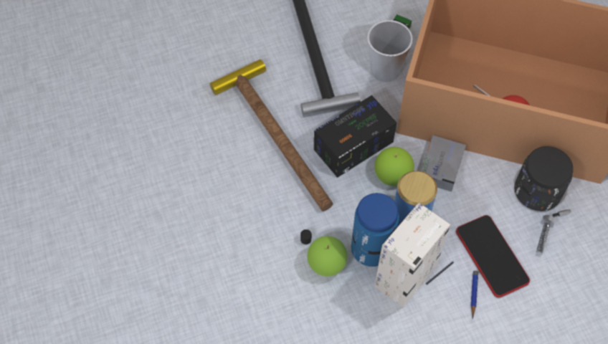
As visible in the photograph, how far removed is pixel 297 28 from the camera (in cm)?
177.2

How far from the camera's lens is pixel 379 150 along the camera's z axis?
162.9 cm

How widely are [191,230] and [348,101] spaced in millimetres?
381

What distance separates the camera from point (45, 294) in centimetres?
149.1

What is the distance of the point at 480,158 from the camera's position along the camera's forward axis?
5.330 ft

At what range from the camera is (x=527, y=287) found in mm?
1500

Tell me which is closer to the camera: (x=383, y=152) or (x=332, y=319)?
(x=332, y=319)

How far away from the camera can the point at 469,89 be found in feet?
5.567

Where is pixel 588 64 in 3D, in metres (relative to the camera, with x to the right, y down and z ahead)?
(0.552, -0.208, 1.714)

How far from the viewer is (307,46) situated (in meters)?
1.726

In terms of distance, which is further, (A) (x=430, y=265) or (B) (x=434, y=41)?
(B) (x=434, y=41)

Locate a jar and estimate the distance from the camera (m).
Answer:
(373, 227), 1.390 m

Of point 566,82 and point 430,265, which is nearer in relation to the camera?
point 430,265

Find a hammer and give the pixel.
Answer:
(320, 70)

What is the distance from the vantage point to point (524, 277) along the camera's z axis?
1499mm

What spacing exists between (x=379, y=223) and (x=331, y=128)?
0.249m

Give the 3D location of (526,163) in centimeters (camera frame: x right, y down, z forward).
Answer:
(38.2, -1.4, 151.4)

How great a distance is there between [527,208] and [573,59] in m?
0.341

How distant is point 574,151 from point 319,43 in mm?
538
